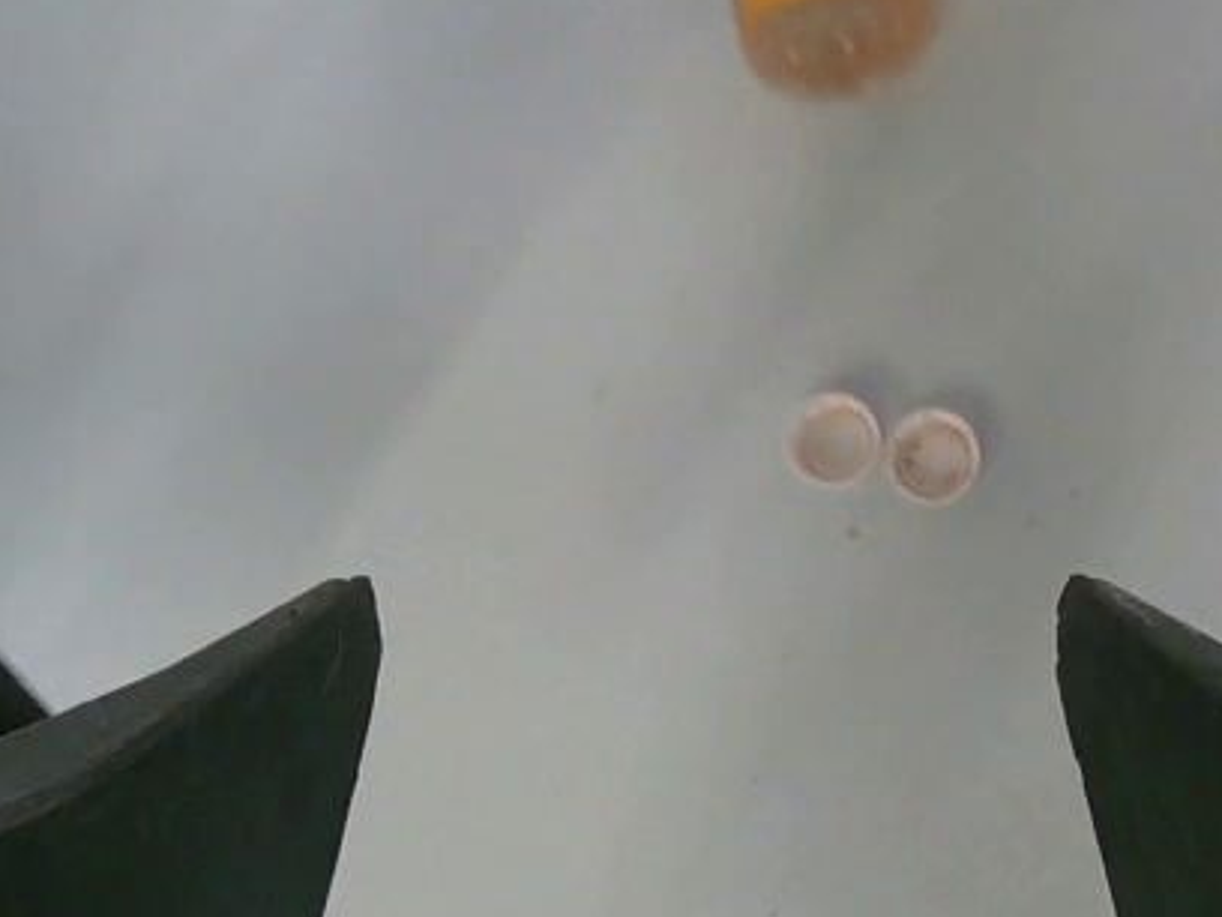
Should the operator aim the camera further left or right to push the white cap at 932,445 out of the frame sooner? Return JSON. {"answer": "left"}
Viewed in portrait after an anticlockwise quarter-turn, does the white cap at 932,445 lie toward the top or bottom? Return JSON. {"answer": "top"}
